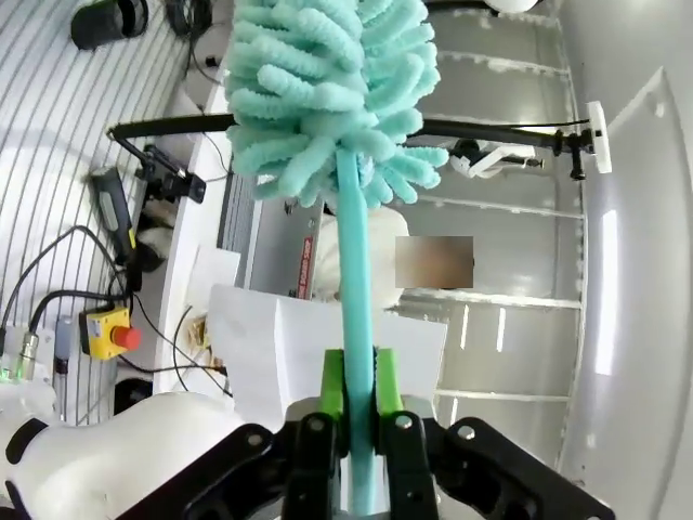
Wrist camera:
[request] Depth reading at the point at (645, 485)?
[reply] 1.37 m.
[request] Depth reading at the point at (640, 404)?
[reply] 1.61 m.
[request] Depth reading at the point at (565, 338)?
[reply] 2.24 m.
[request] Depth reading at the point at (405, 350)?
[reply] 0.53 m.
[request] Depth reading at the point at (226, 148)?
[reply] 0.79 m.
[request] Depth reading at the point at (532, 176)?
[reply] 2.45 m.
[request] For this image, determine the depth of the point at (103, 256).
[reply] 0.59 m.
